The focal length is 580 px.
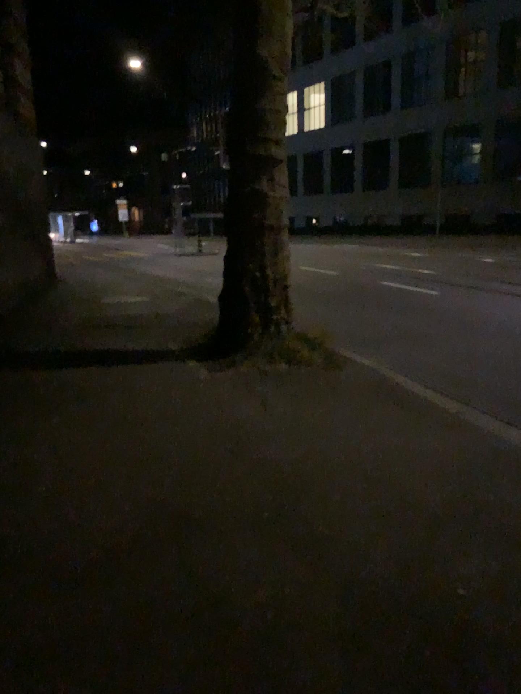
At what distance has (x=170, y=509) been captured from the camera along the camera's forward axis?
3115 millimetres

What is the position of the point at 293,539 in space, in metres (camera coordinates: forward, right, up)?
(2.84, 0.16, -0.98)

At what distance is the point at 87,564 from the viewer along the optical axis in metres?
2.60

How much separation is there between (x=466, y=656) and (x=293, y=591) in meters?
0.70

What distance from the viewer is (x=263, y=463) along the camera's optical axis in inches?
147

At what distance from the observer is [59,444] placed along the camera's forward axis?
3994 millimetres

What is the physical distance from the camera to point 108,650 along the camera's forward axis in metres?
2.07

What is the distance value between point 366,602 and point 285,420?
223cm

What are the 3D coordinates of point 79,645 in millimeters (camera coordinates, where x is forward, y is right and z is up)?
(2096, -652, -1104)

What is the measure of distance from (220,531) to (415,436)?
192 cm

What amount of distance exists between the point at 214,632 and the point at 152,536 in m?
0.77

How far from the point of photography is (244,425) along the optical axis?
4.40 metres

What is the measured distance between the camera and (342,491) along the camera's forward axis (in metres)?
3.37

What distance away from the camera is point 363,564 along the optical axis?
2635mm

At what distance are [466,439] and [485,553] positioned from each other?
1.60 meters

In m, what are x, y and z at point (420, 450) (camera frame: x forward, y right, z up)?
(4.00, 1.11, -0.76)

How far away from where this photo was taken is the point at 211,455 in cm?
384
